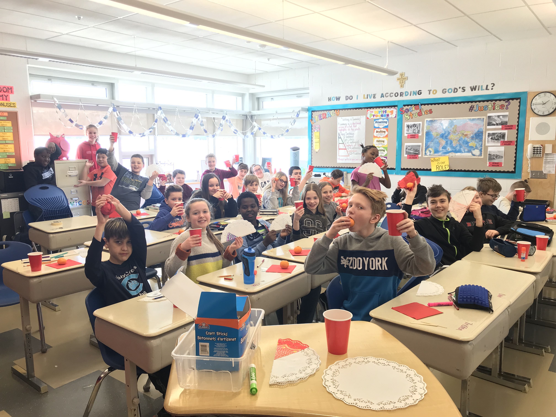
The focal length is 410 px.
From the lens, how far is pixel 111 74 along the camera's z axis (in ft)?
24.5

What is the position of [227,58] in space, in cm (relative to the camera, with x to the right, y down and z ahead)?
(-97, -287, 774)

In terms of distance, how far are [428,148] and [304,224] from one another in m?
4.34

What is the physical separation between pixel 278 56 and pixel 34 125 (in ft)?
14.4

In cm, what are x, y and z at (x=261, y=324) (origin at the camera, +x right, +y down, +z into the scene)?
(-7, 48, 167)

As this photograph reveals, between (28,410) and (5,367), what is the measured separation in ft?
2.36

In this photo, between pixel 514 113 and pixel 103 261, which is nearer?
pixel 103 261

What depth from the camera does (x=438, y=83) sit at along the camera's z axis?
710cm

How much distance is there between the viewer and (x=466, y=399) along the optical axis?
6.73 feet

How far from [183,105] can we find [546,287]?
284 inches

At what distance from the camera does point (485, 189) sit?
3992 mm

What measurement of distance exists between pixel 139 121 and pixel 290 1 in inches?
180

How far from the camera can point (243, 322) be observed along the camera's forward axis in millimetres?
1352

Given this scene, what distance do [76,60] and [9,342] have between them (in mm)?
3977

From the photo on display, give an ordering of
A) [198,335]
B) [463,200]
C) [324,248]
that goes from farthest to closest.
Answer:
1. [463,200]
2. [324,248]
3. [198,335]

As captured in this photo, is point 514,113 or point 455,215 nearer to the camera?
point 455,215

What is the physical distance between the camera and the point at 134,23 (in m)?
5.42

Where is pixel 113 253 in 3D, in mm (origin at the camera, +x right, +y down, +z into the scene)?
(-1053, 291, 2596)

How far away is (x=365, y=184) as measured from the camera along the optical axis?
466 cm

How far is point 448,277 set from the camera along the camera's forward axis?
8.13 feet

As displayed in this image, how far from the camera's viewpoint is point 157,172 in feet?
17.9

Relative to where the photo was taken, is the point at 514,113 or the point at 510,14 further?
the point at 514,113

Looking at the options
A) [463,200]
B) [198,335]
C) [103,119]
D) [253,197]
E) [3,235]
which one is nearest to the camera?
[198,335]
